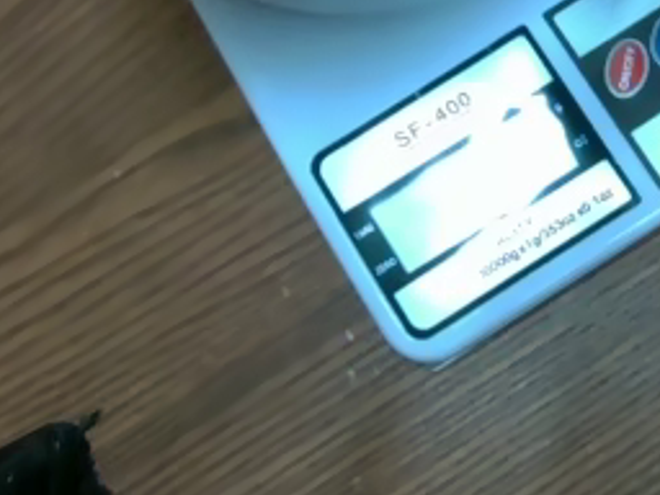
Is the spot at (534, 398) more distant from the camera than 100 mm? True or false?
true

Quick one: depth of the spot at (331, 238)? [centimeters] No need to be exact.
Somewhere near 22 cm.

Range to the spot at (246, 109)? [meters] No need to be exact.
Its depth is about 0.25 m.

